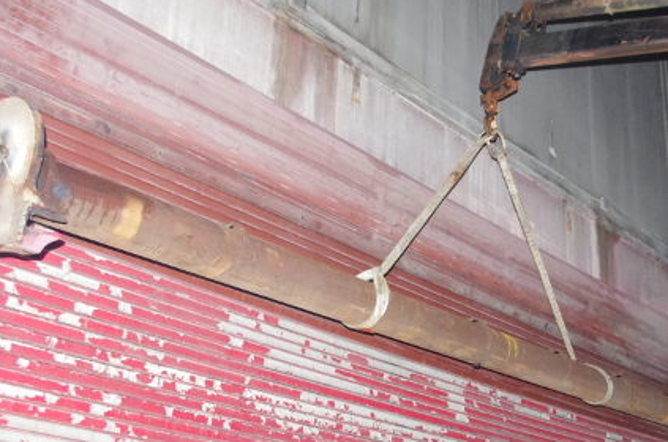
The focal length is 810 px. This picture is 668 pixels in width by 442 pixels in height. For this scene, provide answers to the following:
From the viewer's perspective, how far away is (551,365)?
5082 millimetres

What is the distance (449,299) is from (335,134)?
1380mm

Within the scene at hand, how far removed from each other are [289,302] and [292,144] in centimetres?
117

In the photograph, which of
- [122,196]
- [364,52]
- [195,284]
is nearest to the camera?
[122,196]

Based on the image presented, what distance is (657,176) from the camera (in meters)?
8.74

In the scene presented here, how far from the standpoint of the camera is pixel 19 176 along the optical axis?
10.1 feet

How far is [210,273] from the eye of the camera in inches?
148

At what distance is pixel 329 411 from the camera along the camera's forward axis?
15.0ft

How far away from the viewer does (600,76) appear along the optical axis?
8.25 m

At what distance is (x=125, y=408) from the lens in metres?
3.82

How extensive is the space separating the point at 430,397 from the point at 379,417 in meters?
0.49

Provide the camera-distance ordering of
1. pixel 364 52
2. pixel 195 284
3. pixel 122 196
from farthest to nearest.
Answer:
pixel 364 52, pixel 195 284, pixel 122 196

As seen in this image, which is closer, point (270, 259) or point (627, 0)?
point (270, 259)

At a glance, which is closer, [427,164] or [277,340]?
[277,340]

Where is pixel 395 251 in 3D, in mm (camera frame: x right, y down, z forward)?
(335, 167, 4397)

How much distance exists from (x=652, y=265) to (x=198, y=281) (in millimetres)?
5476

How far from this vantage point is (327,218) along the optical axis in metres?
4.92

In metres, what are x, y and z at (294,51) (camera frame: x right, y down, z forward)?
(-0.23, -1.04, 5.19)

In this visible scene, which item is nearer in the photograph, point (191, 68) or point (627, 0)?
point (191, 68)

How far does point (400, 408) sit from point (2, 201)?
2.73 meters

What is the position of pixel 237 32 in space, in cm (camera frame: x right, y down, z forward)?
(-54, -108, 492)

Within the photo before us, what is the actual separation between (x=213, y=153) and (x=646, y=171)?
575cm

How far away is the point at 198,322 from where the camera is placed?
13.8 feet
